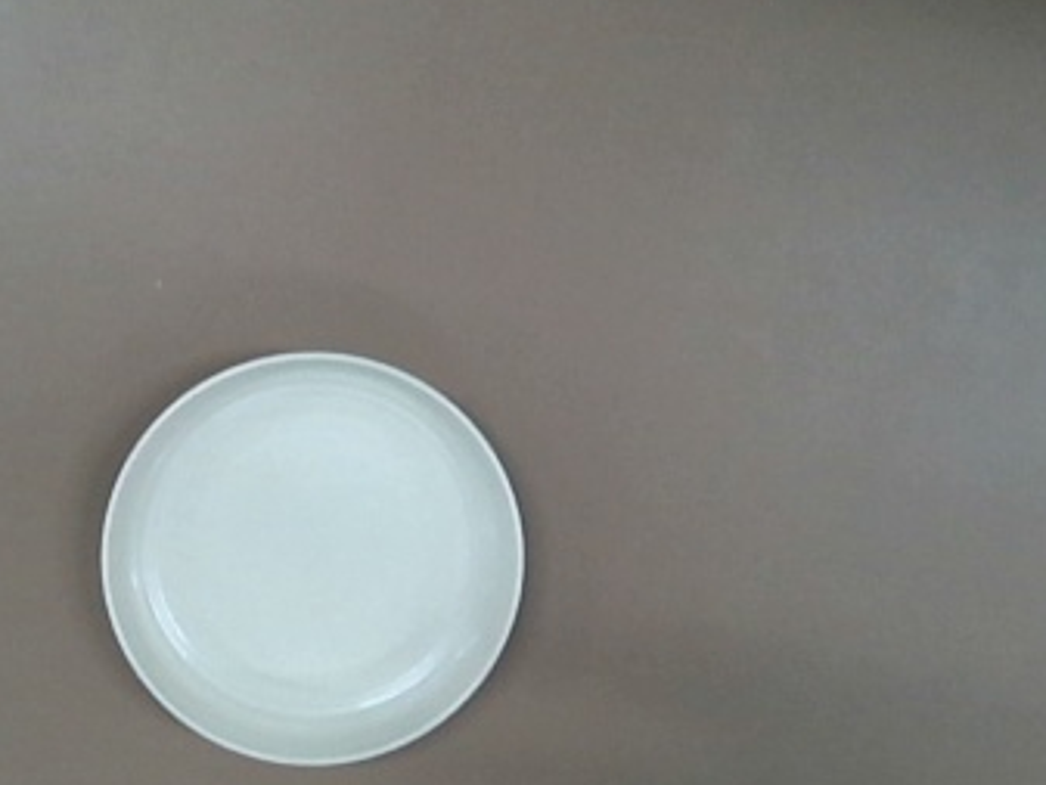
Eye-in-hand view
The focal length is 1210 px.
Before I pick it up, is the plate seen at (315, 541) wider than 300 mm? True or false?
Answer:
False.
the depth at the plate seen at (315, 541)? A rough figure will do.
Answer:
0.58 m.
